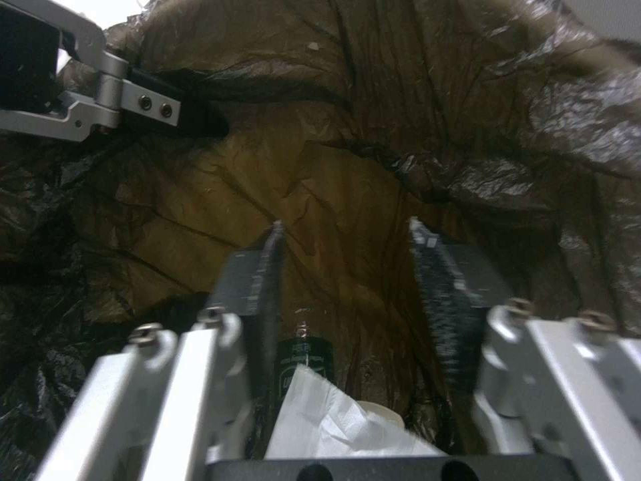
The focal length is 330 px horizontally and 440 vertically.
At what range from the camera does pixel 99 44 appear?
0.525 ft

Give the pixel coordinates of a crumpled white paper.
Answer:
(333, 421)

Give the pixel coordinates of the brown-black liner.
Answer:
[321,175]

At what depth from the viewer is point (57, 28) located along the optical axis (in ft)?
0.491
